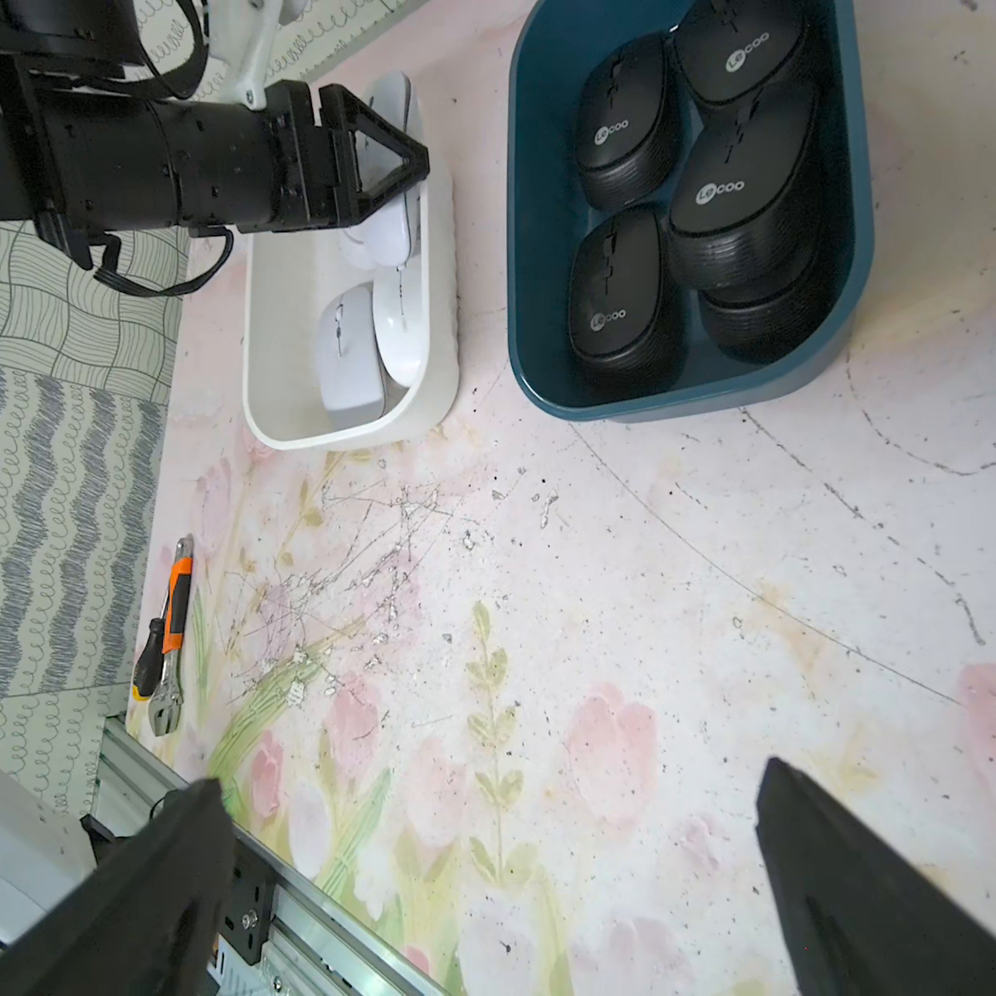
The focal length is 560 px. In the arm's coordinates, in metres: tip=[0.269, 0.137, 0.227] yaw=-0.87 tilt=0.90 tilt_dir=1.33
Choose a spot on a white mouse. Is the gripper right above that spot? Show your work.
White mouse: pixel (345, 326)
Going straight down, the gripper lands at: (765, 692)
Offset right in the picture ≈ -0.290 m
Offset up in the picture ≈ 0.251 m
Picture right, in the arm's axes = (cos(yaw), sin(yaw)) = (cos(-0.87), sin(-0.87)) = (0.645, -0.764)
Picture up, in the arm's axes = (-sin(yaw), cos(yaw)) = (0.764, 0.645)
Move = offset right × picture right + offset up × picture up = -0.290 × (0.645, -0.764) + 0.251 × (0.764, 0.645) = (0.005, 0.383) m
New position = tip + move = (0.269, 0.137) + (0.005, 0.383) = (0.274, 0.520) m
Length of the move = √(0.005² + 0.383²) = 0.383 m
Lined up (within 0.02 m)? 0.383 ≥ 0.02, so no
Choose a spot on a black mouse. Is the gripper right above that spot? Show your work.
Black mouse: pixel (627, 115)
Going straight down, the gripper lands at: (765, 692)
Offset right in the picture ≈ -0.035 m
Offset up in the picture ≈ 0.286 m
Picture right, in the arm's axes = (cos(yaw), sin(yaw)) = (cos(-0.87), sin(-0.87)) = (0.645, -0.764)
Picture up, in the arm's axes = (-sin(yaw), cos(yaw)) = (0.764, 0.645)
Move = offset right × picture right + offset up × picture up = -0.035 × (0.645, -0.764) + 0.286 × (0.764, 0.645) = (0.196, 0.211) m
New position = tip + move = (0.269, 0.137) + (0.196, 0.211) = (0.465, 0.348) m
Length of the move = √(0.196² + 0.211²) = 0.288 m
Lined up (within 0.02 m)? 0.288 ≥ 0.02, so no
